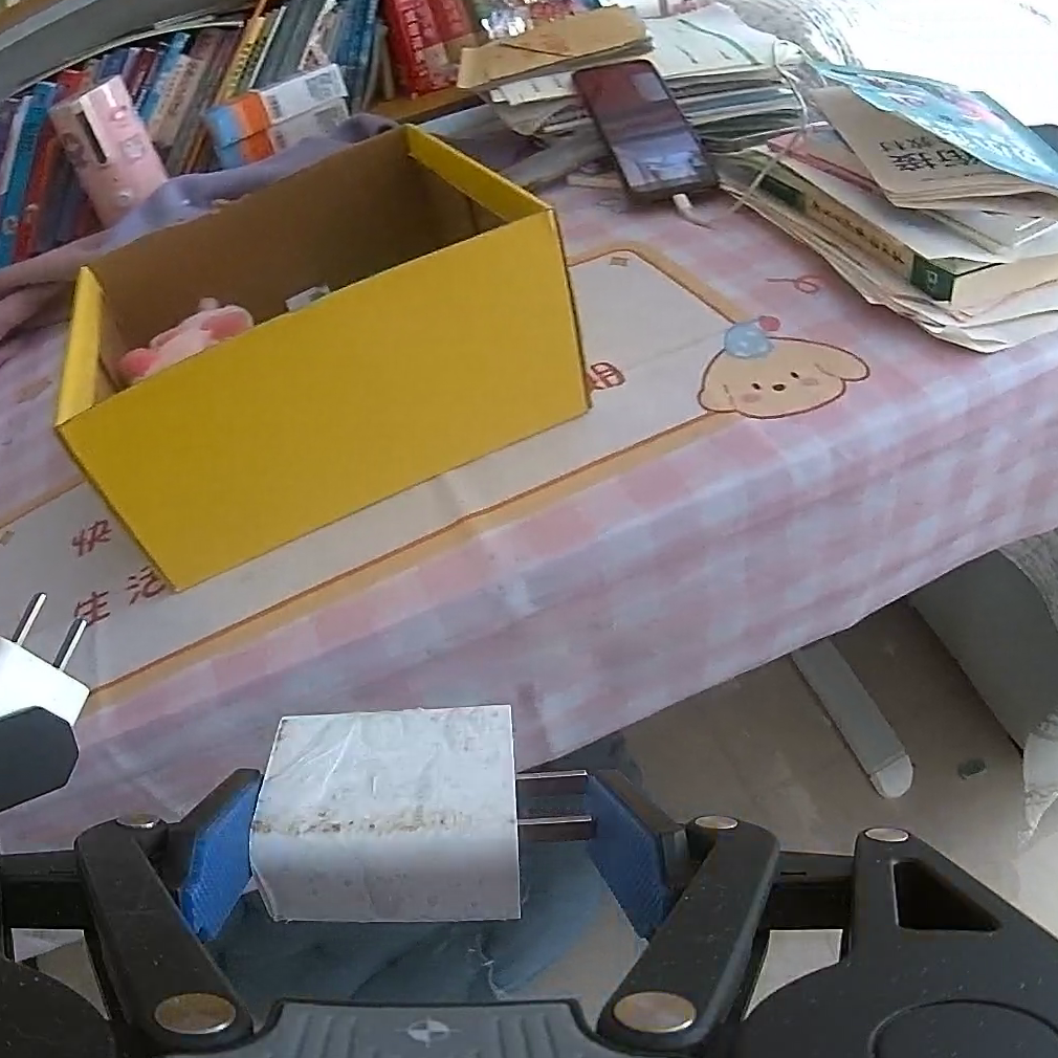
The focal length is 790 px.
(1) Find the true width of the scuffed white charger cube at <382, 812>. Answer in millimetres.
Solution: 42 millimetres
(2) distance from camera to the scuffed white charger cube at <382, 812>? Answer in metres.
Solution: 0.121 metres
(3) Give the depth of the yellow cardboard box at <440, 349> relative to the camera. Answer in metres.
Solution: 0.343 metres
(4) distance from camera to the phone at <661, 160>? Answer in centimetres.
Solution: 51.6 centimetres
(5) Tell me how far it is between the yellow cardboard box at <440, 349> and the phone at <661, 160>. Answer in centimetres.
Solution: 33.5 centimetres
